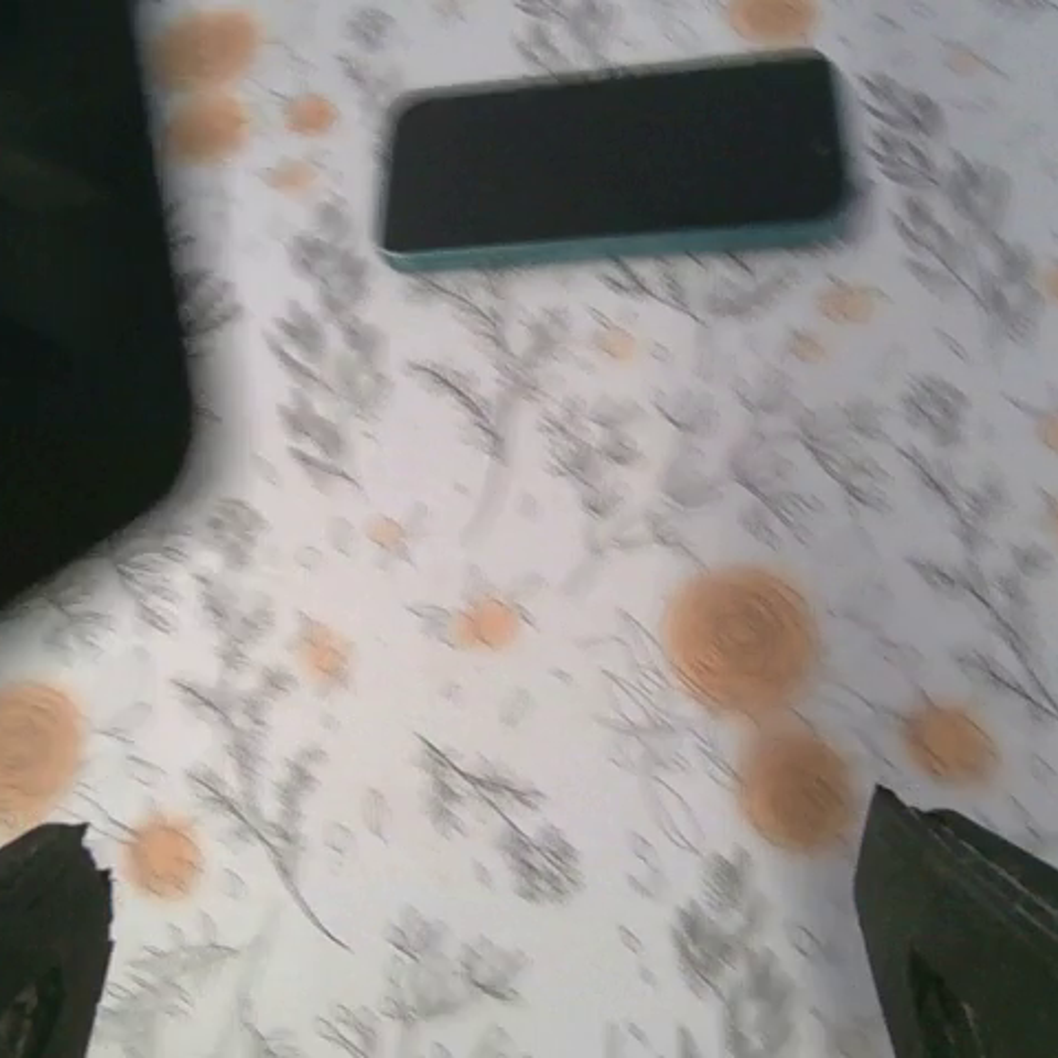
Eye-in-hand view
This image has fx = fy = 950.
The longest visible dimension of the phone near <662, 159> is 14.4 centimeters.
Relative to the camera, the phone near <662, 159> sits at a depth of 29.7 centimeters.
